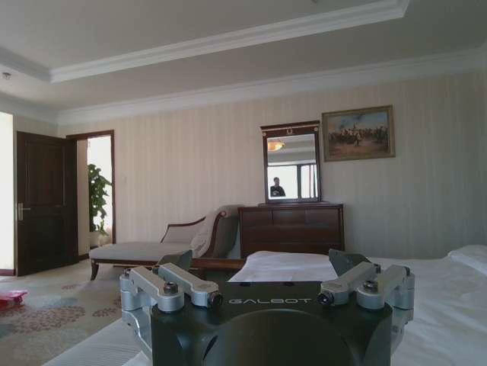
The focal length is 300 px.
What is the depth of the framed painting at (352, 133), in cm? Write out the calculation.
True size ≈ 78.1 cm
Edges: (323, 135), (393, 131)
Apparent size = √((393 − 323)² + (135 − 131)²) = 70 px
Depth = focal length × true size ÷ apparent size = 300 × 78.1 ÷ 70 = 334.7 cm
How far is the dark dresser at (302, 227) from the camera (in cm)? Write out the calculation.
True size ≈ 111.9 cm
Edges: (241, 231), (343, 226)
Apparent size = √((343 − 241)² + (231 − 226)²) = 102 px
Depth = focal length × true size ÷ apparent size = 300 × 111.9 ÷ 102 = 329.1 cm
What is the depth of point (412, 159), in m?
3.373
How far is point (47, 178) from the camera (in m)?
4.386
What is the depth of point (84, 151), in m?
4.970
